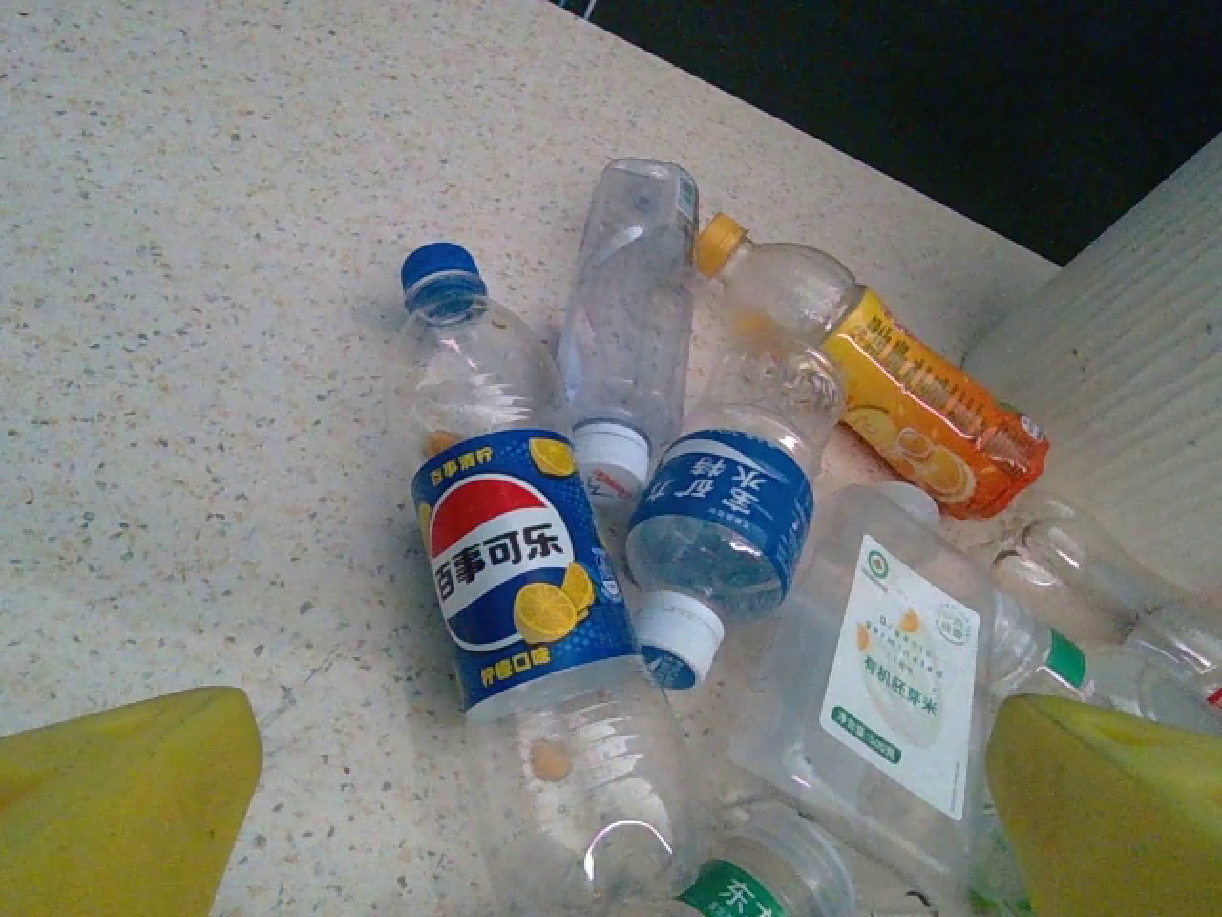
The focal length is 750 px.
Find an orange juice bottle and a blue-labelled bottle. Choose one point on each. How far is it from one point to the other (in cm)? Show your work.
Orange juice bottle: pixel (919, 409), depth ≈ 35.9 cm
Blue-labelled bottle: pixel (579, 774), depth ≈ 19.7 cm
Difference across the image ≈ 19.1 cm
Depth difference = 35.9 - 19.7 = 16.2 cm
Total distance = √(difference across the image² + depth difference²) = √(19.1² + 16.2²) = 25.0 cm
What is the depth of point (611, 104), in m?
0.467
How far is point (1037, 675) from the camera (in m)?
0.314
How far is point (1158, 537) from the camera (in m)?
0.374
